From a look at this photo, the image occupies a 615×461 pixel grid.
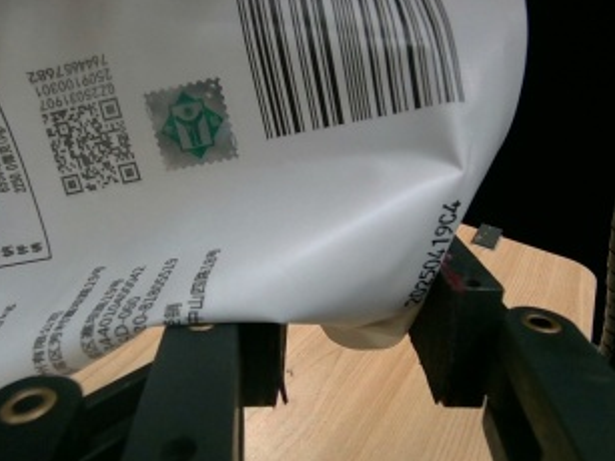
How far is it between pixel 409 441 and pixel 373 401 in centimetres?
2.8

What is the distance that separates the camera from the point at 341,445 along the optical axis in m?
0.212

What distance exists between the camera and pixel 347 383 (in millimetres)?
246

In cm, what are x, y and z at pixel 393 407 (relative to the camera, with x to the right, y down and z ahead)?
(4.6, 9.5, 23.4)

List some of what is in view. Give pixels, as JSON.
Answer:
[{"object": "white printed pouch", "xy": [279, 189]}]

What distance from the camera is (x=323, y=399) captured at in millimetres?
234

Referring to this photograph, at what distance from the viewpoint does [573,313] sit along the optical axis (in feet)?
1.061

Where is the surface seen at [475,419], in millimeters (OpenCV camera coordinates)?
(90, 101, 233)

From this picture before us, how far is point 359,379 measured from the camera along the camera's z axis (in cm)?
24.8

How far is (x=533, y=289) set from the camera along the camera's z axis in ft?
1.136

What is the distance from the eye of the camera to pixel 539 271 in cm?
36.9

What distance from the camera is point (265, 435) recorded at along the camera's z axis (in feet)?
0.696
